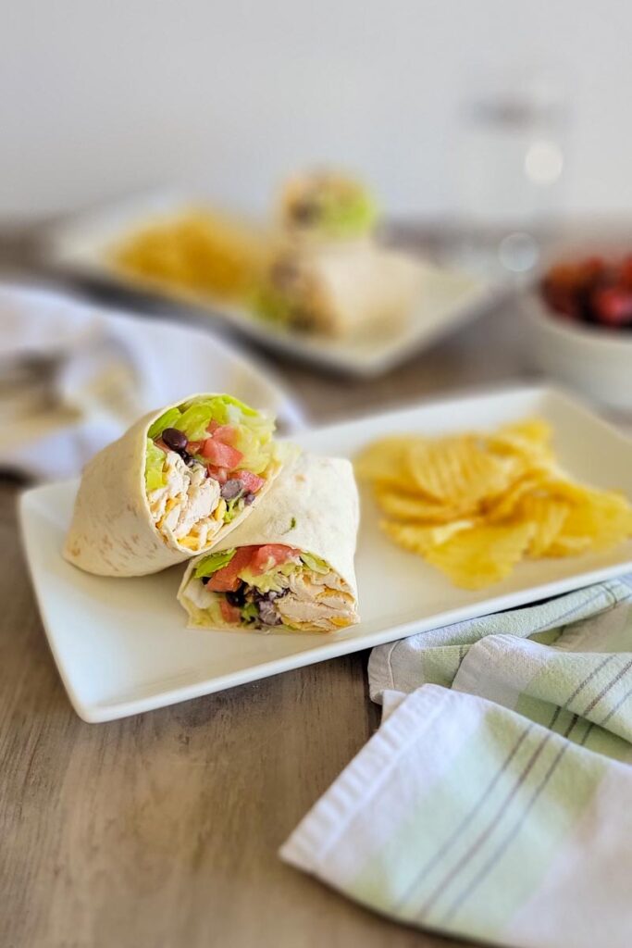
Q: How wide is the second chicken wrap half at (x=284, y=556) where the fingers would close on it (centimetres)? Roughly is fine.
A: I'd say 6 centimetres.
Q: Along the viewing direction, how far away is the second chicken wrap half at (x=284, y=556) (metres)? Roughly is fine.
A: About 0.67 metres from the camera.
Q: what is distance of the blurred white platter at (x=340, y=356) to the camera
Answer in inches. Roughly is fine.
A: 39 inches or so.
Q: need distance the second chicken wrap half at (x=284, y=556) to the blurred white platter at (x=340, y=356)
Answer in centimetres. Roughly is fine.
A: Around 33 centimetres.
